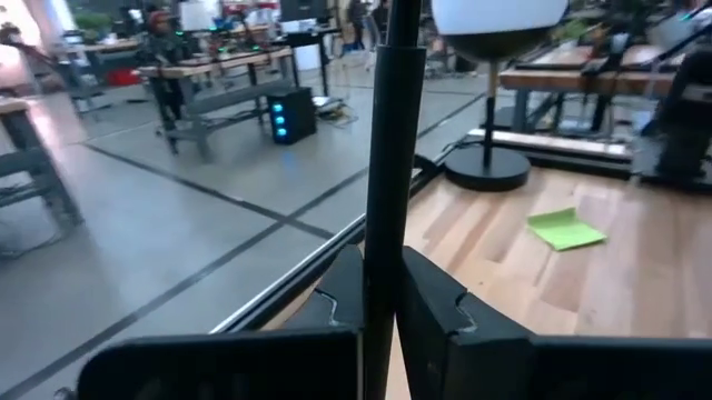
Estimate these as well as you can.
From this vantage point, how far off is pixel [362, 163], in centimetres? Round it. 311
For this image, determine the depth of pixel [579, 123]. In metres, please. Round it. 2.68
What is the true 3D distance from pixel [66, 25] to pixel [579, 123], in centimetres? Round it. 633
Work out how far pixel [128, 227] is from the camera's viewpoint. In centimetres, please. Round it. 245
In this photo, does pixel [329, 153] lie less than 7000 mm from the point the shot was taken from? Yes
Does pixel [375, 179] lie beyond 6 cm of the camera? Yes
